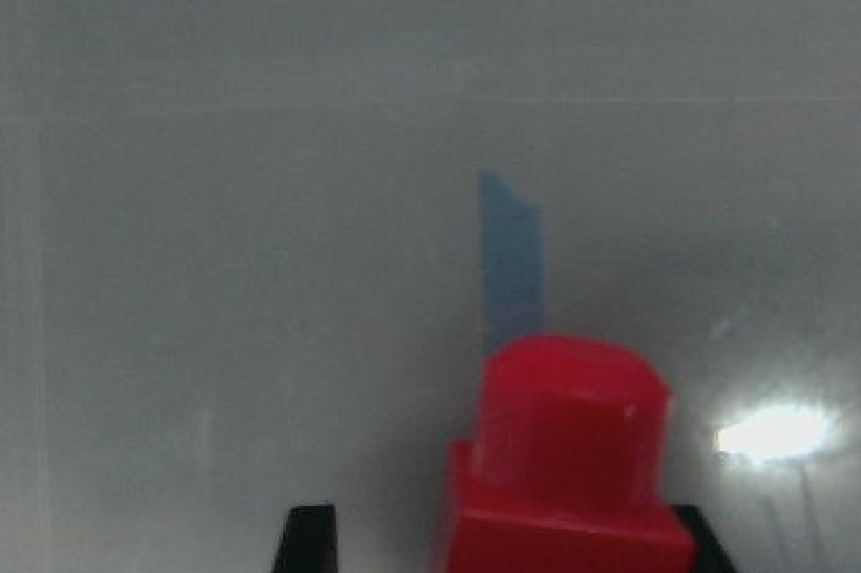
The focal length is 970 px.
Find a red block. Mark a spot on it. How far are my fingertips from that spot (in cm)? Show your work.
Where the fingertips would meet: pixel (502, 550), depth: about 16.0 cm
Red block: pixel (563, 559), depth: about 12.8 cm
Forward = object depth - fingertip depth = 12.8 - 16.0 = -3.2 cm
Right of the fingertips: about 0.6 cm
Down from the fingertips: about -1.0 cm
Total distance = sqrt(forward^2 + right^2 + down^2) = sqrt((-3.2)^2 + 0.6^2 + (-1.0)^2) = 3.4 cm
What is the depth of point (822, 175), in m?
0.160
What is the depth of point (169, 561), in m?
0.163
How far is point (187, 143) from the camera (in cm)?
15.9
